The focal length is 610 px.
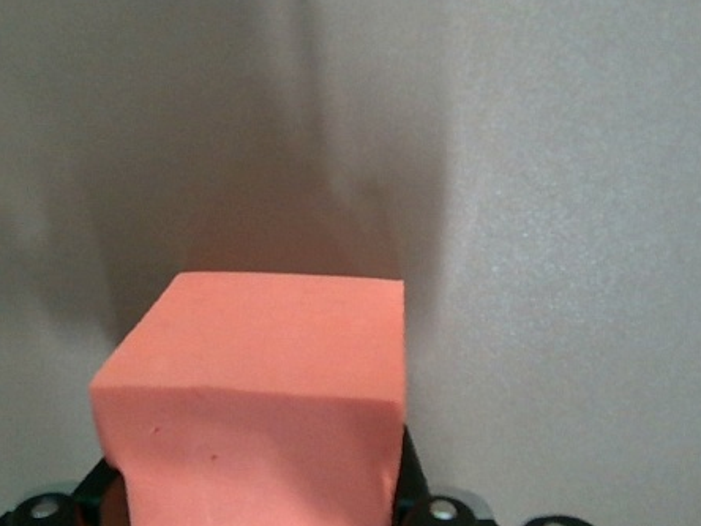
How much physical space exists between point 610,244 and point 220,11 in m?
0.11

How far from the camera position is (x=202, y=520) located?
0.12 meters

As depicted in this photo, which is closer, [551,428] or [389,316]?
[389,316]

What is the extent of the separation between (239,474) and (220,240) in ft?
0.23

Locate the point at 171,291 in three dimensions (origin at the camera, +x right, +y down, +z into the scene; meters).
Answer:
(-0.045, 0.007, 0.149)

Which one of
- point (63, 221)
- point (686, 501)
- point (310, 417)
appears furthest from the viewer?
point (686, 501)

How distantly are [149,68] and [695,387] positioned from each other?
0.17m

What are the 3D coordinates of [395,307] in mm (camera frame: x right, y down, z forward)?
(10, 10, 141)

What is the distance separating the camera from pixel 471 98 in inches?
5.75

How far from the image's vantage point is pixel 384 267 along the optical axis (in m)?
0.16

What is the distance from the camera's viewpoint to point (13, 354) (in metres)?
0.18

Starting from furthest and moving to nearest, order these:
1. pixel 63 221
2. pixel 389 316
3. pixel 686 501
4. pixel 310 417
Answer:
pixel 686 501
pixel 63 221
pixel 389 316
pixel 310 417

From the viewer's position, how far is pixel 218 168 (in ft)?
0.51

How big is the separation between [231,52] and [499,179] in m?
0.07

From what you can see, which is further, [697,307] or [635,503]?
[635,503]

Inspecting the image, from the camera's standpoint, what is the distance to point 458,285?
0.17 m

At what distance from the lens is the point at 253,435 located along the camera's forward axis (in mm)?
110

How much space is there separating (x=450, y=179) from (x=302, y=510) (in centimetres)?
8.5

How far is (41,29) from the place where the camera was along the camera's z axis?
0.14m

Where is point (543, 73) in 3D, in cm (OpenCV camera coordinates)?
(4.5, -4.4, 14.3)

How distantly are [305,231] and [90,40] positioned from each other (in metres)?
0.07

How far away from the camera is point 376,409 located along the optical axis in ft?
0.35
